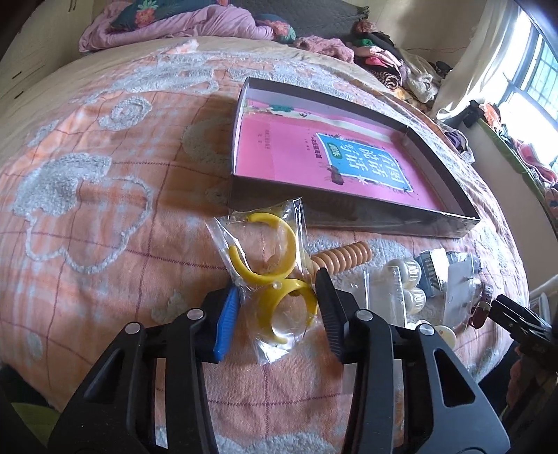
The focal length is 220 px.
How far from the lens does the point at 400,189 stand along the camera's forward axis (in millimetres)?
228

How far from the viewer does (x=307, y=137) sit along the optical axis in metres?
0.238

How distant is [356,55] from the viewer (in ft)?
4.199

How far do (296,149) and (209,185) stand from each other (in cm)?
10.2

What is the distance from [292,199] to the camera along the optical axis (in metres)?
0.132

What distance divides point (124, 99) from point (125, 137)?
104 mm

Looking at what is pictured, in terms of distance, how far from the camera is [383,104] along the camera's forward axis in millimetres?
531

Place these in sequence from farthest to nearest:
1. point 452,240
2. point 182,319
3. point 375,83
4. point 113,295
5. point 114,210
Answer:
1. point 375,83
2. point 452,240
3. point 114,210
4. point 113,295
5. point 182,319

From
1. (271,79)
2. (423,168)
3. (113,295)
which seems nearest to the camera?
(113,295)

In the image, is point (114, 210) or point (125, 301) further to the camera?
point (114, 210)

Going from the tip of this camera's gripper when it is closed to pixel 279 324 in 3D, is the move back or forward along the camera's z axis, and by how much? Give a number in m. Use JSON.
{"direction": "back", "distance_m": 0.026}

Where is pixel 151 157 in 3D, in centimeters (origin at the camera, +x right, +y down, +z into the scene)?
(-11.5, -5.8, 16.3)

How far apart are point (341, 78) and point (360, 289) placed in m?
0.743

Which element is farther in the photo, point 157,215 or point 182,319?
point 157,215

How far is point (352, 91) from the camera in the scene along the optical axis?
1.696 feet

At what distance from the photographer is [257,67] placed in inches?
16.97

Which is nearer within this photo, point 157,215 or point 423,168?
point 157,215

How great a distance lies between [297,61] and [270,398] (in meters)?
0.802

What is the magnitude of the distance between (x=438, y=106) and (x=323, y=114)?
1.649 m

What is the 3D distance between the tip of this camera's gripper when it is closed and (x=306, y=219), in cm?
4.6

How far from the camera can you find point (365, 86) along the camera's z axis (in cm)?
58.6

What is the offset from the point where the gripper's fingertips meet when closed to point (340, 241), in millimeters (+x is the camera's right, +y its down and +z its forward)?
(49, -20, 32)

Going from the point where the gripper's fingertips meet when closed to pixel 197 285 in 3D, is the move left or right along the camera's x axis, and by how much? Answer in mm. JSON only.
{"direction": "left", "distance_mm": 47}

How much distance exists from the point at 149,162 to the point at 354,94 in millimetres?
565

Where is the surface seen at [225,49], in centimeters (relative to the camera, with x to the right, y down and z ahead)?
(-19.9, -64.9, 59.8)

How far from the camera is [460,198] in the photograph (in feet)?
0.727

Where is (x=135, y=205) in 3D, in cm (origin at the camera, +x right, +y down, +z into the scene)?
(-10.2, -1.2, 12.9)
